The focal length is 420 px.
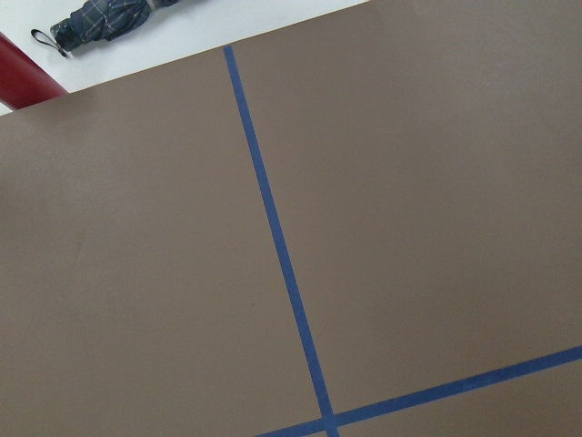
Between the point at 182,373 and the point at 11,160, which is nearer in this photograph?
the point at 182,373

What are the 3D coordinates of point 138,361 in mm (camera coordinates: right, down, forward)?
(-139, 128, 385)

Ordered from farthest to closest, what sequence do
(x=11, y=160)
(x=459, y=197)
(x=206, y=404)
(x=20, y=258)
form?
(x=11, y=160)
(x=20, y=258)
(x=459, y=197)
(x=206, y=404)

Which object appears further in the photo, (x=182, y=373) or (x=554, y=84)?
(x=554, y=84)

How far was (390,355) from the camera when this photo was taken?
1.196ft

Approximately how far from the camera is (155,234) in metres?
0.417

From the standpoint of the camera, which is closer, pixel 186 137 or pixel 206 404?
pixel 206 404

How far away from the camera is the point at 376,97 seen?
1.416ft

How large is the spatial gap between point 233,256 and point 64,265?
0.171 metres

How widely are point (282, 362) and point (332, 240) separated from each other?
118mm

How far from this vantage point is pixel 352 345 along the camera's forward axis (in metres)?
0.370

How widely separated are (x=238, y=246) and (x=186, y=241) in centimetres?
5.2

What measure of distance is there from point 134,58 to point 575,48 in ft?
1.773

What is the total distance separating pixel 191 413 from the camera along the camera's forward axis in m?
0.369

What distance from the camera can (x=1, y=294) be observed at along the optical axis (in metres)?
0.417

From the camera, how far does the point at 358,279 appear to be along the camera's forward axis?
1.262ft

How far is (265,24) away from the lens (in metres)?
0.594

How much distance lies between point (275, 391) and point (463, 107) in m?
0.323

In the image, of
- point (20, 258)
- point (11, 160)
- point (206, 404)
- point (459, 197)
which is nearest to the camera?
point (206, 404)

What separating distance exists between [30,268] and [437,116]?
1.418 ft

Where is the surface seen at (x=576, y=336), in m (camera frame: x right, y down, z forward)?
(0.238, 0.097, 0.352)

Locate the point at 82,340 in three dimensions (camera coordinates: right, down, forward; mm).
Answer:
(-196, 112, 396)

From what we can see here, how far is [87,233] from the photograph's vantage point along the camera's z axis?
0.424 meters
